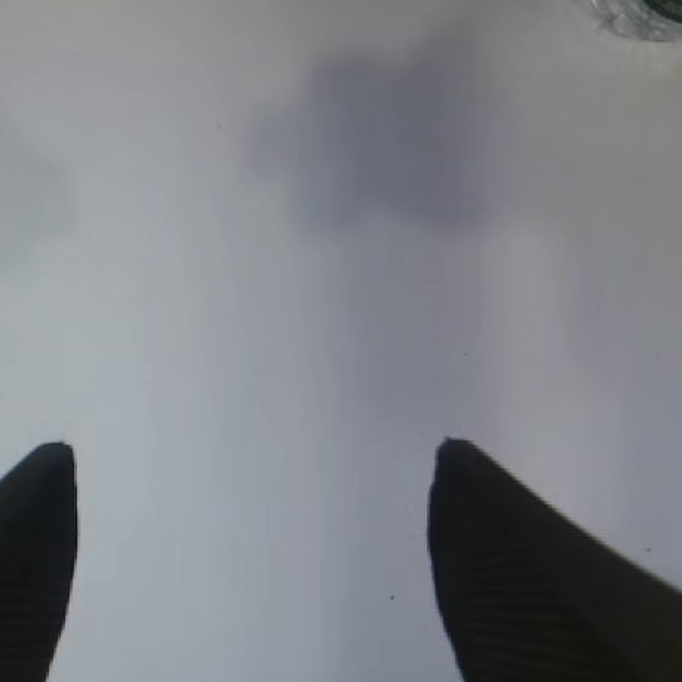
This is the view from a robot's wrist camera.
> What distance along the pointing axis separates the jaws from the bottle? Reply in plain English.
Still 17.6 cm.
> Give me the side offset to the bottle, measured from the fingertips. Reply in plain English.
From here, 14.2 cm right.
